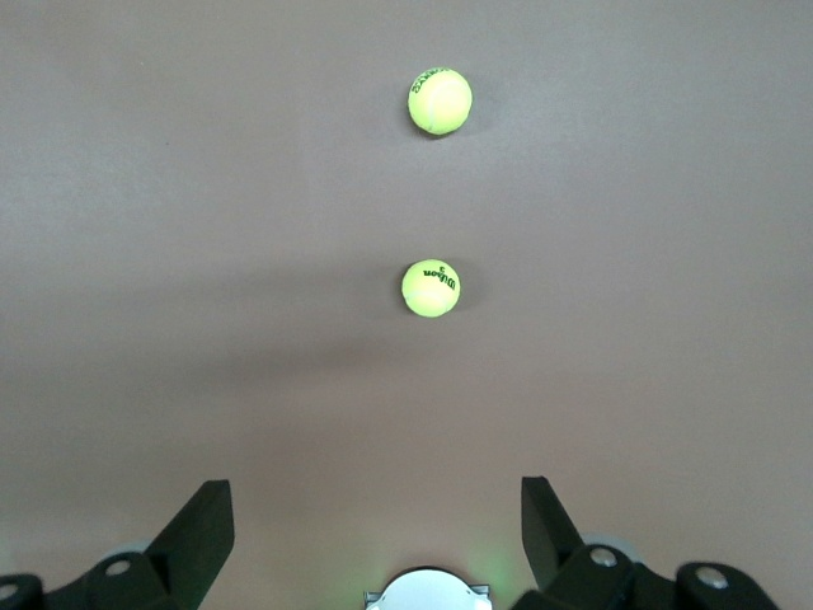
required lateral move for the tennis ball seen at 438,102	right
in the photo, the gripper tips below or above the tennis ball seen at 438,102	below
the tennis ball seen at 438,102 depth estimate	50.9 centimetres
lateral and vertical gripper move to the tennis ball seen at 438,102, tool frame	right: 4.5 centimetres and up: 23.1 centimetres
